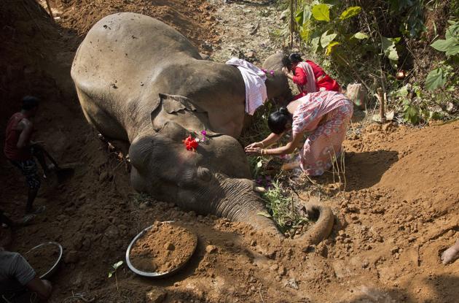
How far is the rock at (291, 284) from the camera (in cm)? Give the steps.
Endpoints: (283, 284), (298, 287)
True size ≈ 13.3 cm
Size in pixels = √((298 − 283)² + (287 − 284)²) = 15 px
Focal length ≈ 400 px
Distance = focal length × true size / size in pixels = 400 × 13.3 / 15 = 354.7 cm
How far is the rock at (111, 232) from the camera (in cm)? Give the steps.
Endpoints: (104, 232), (118, 232)
True size ≈ 15.6 cm
Size in pixels = 118 − 104 = 14 px
Distance = focal length × true size / size in pixels = 400 × 15.6 / 14 = 445.7 cm
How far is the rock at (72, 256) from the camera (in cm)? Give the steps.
Endpoints: (64, 257), (79, 257)
True size ≈ 15.5 cm
Size in pixels = 79 − 64 = 15 px
Distance = focal length × true size / size in pixels = 400 × 15.5 / 15 = 413.3 cm
